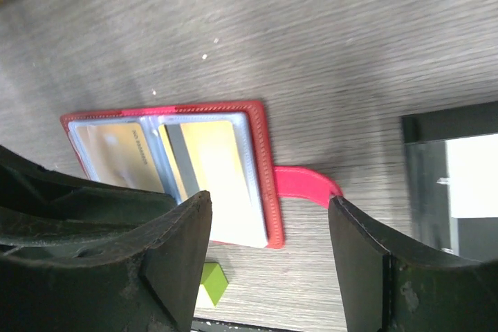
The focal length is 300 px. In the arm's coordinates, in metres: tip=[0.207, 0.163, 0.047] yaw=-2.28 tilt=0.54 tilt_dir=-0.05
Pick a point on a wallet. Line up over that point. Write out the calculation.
Wallet: pixel (177, 150)
Spot straight below the gripper: (291, 169)
Gap right in the image ≈ -0.074 m
Gap up in the image ≈ 0.005 m
Image right, in the arm's axes = (cos(yaw), sin(yaw)) = (cos(-2.28), sin(-2.28)) = (-0.651, -0.759)
Image up, in the arm's axes = (-sin(yaw), cos(yaw)) = (0.759, -0.651)
Move = gap right × image right + gap up × image up = -0.074 × (-0.651, -0.759) + 0.005 × (0.759, -0.651) = (0.052, 0.053) m
Goal = tip + move = (0.207, 0.163) + (0.052, 0.053) = (0.259, 0.216) m
Length of the move = √(0.052² + 0.053²) = 0.074 m
Already lined up (within 0.02 m)? 0.074 ≥ 0.02, so no
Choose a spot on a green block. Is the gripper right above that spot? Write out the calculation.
Green block: pixel (214, 280)
Spot straight below the gripper: (291, 169)
Gap right in the image ≈ -0.058 m
Gap up in the image ≈ -0.103 m
Image right, in the arm's axes = (cos(yaw), sin(yaw)) = (cos(-2.28), sin(-2.28)) = (-0.651, -0.759)
Image up, in the arm's axes = (-sin(yaw), cos(yaw)) = (0.759, -0.651)
Move = gap right × image right + gap up × image up = -0.058 × (-0.651, -0.759) + (-0.103) × (0.759, -0.651) = (-0.040, 0.111) m
Goal = tip + move = (0.207, 0.163) + (-0.040, 0.111) = (0.167, 0.274) m
Length of the move = √((-0.040)² + 0.111²) = 0.118 m
Lined up (within 0.02 m)? 0.118 ≥ 0.02, so no
